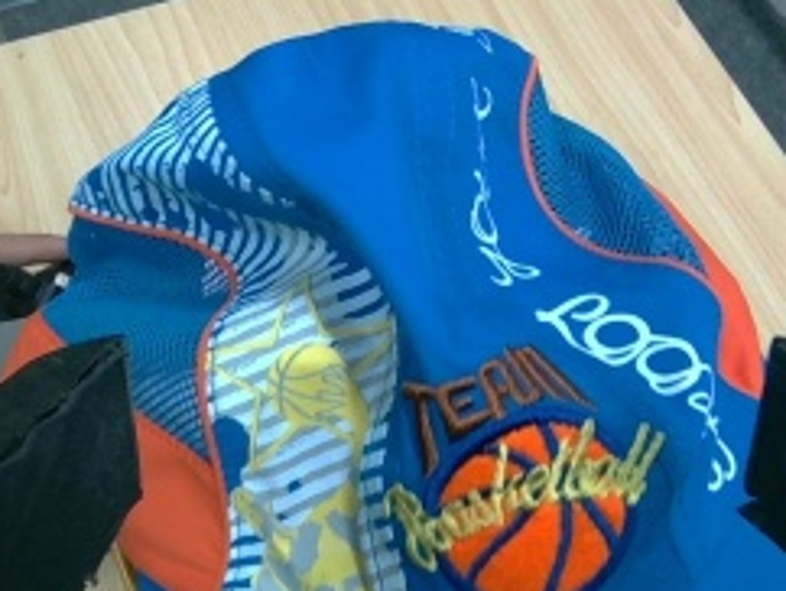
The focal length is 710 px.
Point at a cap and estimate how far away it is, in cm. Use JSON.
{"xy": [427, 313], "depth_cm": 10.3}
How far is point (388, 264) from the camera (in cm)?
10.5
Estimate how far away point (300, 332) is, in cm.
12.4
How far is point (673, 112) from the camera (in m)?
0.478
